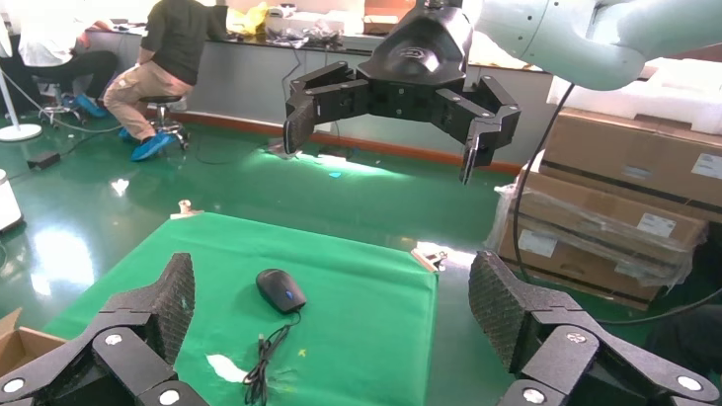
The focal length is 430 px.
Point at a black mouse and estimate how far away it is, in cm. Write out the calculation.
Location: (281, 288)
Endpoints: (268, 302), (293, 277)
Apparent span = √((293 − 268)² + (302 − 277)²) = 35 px
True span ≈ 6.6 cm
Depth = focal length × true span / apparent span = 430 × 6.6 / 35 = 81.1 cm
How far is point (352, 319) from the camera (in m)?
0.736
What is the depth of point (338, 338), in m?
0.699
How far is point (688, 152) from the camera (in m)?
1.313
